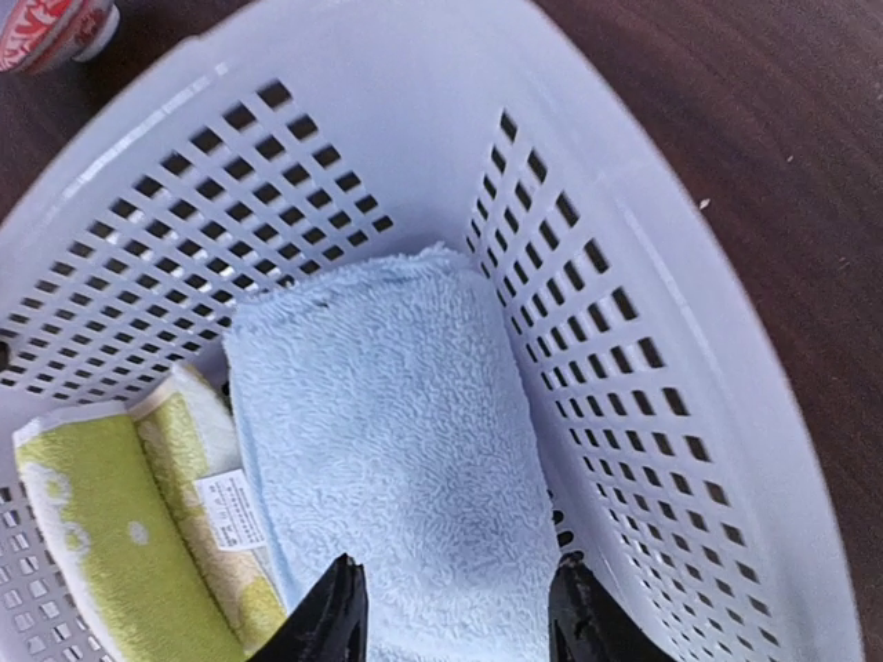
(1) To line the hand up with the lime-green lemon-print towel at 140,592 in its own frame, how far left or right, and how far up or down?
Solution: 116 millimeters left, then 54 millimeters down
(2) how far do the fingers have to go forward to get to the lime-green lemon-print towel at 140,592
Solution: 15 millimeters
